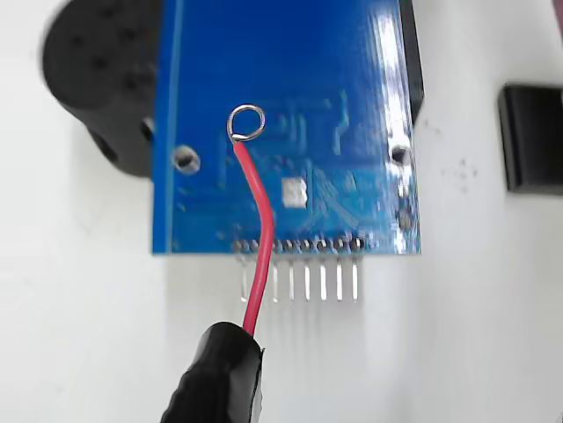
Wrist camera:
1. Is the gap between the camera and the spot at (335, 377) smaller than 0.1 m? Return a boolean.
false
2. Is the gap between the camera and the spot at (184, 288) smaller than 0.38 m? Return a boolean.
true
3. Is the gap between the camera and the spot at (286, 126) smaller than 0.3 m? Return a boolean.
true
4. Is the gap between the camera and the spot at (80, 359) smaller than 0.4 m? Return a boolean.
true
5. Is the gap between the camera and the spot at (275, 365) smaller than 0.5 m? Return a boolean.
true
